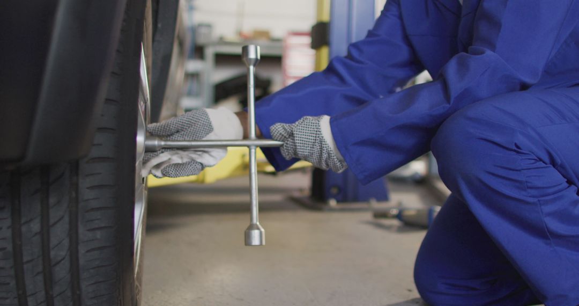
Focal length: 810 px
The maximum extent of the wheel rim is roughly 1.3 feet.
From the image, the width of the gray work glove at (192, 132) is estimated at 0.3 feet.
